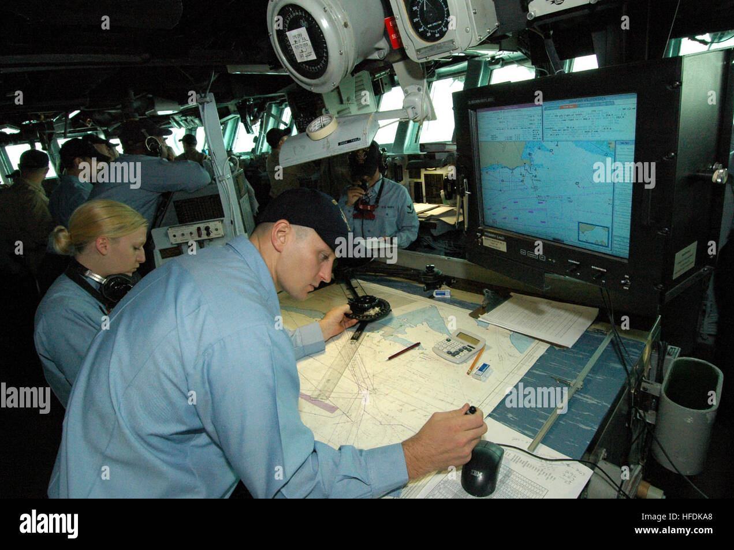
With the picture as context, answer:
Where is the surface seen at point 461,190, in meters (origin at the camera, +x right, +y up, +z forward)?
(0.39, 0.35, 1.63)

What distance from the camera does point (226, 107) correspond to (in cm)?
719

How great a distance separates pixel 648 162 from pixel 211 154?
2610mm

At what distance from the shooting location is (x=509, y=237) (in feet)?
4.85

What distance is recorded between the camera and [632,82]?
0.99 meters

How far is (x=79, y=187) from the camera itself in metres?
3.53

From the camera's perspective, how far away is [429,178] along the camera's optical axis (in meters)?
4.06

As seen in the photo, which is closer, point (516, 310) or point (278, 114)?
point (516, 310)

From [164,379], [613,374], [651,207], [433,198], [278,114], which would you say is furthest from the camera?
[278,114]

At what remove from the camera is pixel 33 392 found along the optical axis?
338 centimetres

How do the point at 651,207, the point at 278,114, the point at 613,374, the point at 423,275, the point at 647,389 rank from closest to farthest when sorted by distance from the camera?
the point at 651,207 → the point at 613,374 → the point at 647,389 → the point at 423,275 → the point at 278,114

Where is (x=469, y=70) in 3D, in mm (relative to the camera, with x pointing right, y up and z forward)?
(1276, 2551, 4909)

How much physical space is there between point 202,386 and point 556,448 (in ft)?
2.94

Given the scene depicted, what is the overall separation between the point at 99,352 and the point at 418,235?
282 cm

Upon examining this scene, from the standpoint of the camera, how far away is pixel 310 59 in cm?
139

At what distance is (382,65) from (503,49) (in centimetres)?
76

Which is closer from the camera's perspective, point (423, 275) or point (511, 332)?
point (511, 332)

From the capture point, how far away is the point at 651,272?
3.55ft

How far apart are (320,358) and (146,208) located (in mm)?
2241

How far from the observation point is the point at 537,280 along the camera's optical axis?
141cm

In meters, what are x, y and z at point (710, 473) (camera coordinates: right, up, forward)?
(1.81, -1.05, 2.08)

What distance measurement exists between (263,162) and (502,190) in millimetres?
7771
